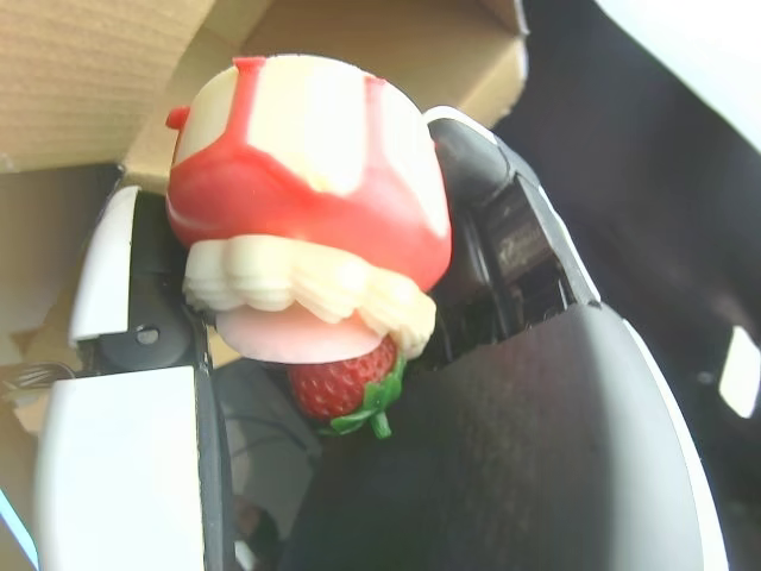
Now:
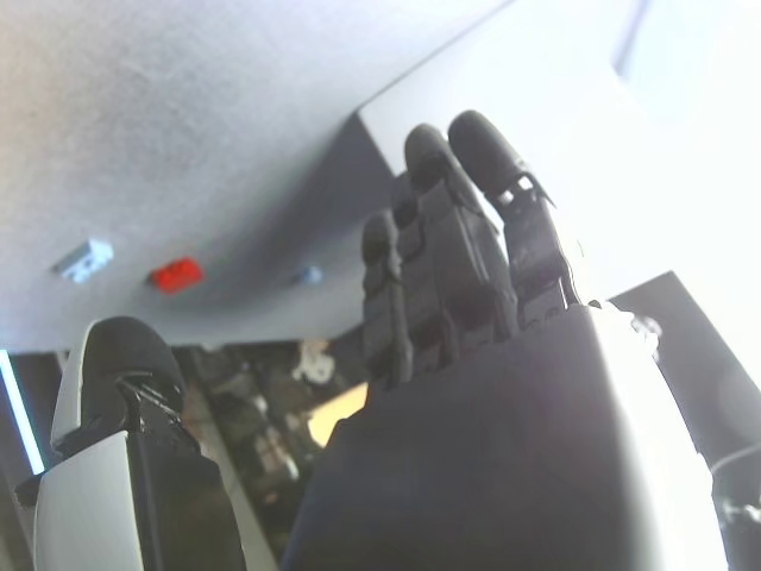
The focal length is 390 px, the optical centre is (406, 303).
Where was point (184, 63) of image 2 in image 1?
out of view
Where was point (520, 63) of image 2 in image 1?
out of view
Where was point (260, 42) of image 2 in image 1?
out of view
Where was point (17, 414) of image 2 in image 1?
out of view
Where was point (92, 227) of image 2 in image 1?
out of view
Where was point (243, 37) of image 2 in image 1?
out of view
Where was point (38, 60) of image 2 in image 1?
out of view
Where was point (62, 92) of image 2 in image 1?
out of view
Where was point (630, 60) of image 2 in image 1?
out of view
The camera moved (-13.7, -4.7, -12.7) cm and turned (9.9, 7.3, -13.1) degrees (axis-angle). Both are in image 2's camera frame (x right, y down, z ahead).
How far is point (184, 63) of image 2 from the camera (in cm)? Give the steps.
In image 1: out of view, so can't triangulate
Estimated depth ≈ 18.2 cm
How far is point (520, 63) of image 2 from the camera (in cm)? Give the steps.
In image 1: out of view, so can't triangulate
Estimated depth ≈ 24.5 cm
